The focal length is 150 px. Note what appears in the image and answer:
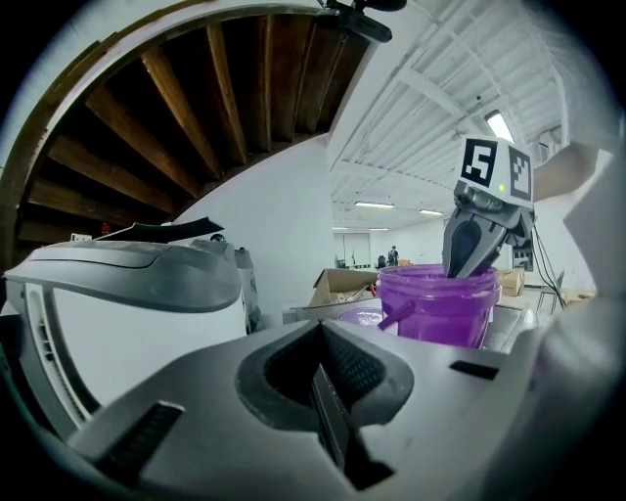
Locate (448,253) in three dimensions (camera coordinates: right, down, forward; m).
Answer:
(0.194, 0.008, 0.175)

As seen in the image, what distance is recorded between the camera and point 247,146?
44.83 inches

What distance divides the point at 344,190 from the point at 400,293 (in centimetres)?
350.2

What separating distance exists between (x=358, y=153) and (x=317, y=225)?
4.823 ft

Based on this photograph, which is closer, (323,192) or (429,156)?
(323,192)

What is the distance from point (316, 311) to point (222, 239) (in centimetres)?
36.4

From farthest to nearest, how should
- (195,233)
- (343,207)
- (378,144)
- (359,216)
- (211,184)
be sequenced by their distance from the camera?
(359,216) > (343,207) > (378,144) > (211,184) > (195,233)

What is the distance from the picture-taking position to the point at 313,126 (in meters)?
1.285

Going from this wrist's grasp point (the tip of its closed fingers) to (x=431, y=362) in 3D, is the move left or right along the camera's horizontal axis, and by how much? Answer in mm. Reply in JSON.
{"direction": "right", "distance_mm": 38}

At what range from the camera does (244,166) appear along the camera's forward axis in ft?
3.994

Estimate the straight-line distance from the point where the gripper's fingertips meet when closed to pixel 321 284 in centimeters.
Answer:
88.6

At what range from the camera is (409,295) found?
132 millimetres

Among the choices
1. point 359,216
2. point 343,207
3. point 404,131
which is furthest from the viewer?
point 359,216

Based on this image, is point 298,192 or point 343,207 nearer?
point 298,192

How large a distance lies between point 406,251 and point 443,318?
17.764ft

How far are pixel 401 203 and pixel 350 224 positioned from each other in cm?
162.7

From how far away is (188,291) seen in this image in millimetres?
156

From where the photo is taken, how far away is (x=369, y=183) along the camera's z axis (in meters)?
2.891

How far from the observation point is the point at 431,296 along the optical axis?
0.114 meters

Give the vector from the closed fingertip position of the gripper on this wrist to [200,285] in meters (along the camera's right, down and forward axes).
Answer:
(-0.177, 0.000, 0.068)

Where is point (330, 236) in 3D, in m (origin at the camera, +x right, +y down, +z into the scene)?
(0.145, -0.135, 1.577)

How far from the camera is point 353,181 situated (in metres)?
2.872

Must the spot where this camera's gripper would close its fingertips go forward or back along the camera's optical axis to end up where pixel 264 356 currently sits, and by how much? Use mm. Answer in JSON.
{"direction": "back", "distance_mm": 55}

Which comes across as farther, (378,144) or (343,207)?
(343,207)

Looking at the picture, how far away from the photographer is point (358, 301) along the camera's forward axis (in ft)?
1.799

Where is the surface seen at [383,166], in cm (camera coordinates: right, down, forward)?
(120.9, -147.8, 232.5)

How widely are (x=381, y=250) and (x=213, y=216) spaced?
5093mm
